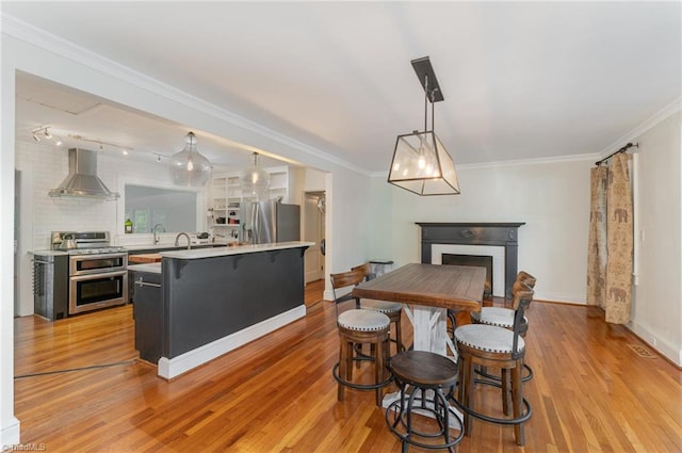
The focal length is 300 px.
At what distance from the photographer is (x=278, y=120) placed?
325cm

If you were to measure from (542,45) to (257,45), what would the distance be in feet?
5.86

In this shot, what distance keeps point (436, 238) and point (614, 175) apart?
2680 millimetres

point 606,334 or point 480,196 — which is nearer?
point 606,334

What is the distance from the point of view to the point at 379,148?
14.7ft

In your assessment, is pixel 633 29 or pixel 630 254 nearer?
pixel 633 29

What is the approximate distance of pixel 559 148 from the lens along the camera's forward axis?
4492 mm

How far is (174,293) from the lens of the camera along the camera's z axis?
102 inches

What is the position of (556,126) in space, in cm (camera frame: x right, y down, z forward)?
(249, -115, 348)

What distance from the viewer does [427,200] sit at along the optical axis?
6.05 meters

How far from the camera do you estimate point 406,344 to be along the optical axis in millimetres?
3305

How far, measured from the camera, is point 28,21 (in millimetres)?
1715

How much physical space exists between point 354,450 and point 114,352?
2665mm

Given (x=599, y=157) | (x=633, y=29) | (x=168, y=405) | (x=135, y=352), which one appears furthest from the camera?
(x=599, y=157)

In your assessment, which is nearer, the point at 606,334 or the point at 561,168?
the point at 606,334

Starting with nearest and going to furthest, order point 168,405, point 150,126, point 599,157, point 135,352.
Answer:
point 168,405 → point 135,352 → point 150,126 → point 599,157

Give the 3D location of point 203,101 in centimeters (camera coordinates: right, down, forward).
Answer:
(-126, -114, 277)

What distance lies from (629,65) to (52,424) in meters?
4.57

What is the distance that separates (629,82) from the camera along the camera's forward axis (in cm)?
240

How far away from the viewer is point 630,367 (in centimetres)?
275

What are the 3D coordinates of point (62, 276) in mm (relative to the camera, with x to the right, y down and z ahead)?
(-3746, 673, 4059)

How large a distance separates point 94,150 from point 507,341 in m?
6.01

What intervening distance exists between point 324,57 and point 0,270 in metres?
2.27
